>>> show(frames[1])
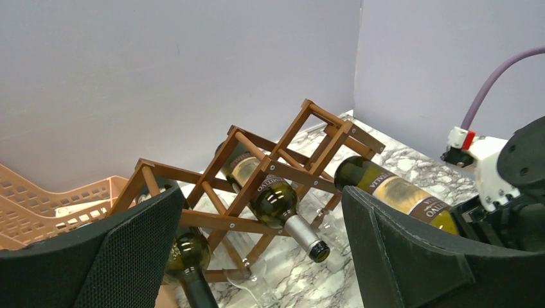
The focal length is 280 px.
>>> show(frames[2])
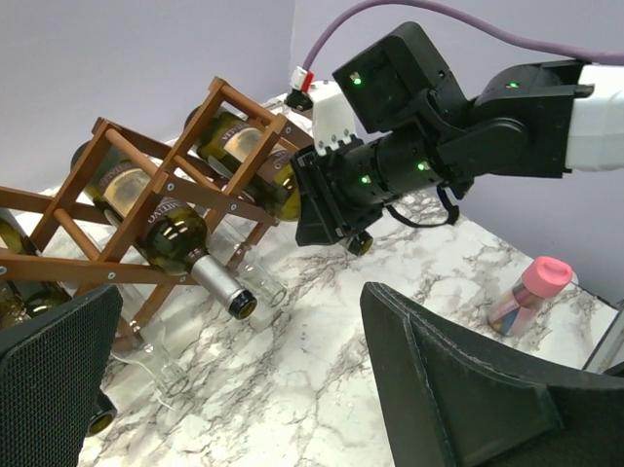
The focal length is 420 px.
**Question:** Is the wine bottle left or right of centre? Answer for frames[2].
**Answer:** left

